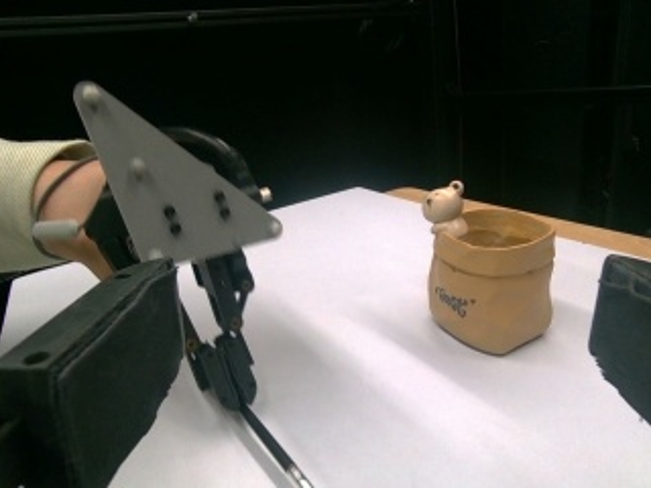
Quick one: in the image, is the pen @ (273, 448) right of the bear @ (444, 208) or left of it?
Left.
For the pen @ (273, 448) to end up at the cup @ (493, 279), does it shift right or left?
Right.
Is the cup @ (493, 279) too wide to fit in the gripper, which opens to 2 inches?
Yes.
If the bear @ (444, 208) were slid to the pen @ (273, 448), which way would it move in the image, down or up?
Down.
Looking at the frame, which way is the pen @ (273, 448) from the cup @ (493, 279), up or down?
Down.
